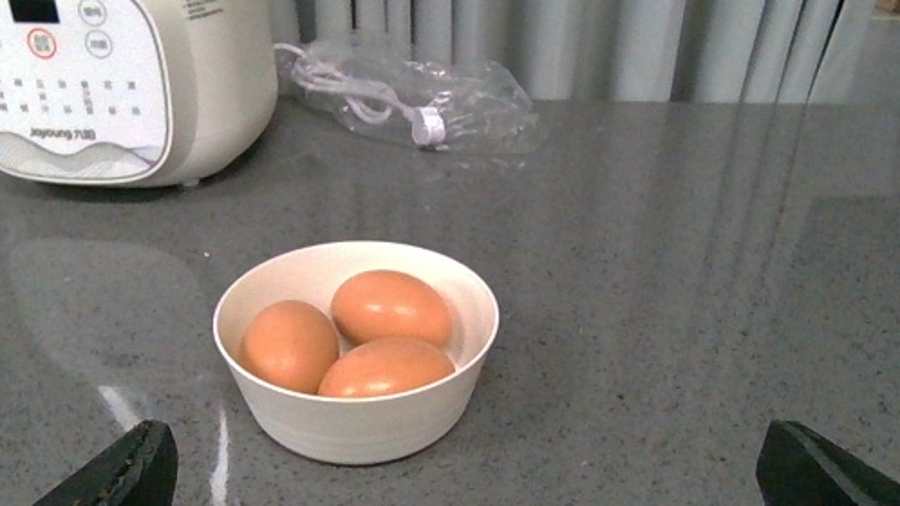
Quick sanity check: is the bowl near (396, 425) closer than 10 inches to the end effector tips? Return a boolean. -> true
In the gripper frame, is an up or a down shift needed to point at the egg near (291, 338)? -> down
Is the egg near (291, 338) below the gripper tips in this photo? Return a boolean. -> false
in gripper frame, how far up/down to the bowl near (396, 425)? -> down by 4.4 inches
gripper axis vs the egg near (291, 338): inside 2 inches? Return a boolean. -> false
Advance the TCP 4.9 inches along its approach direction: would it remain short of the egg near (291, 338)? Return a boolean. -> true
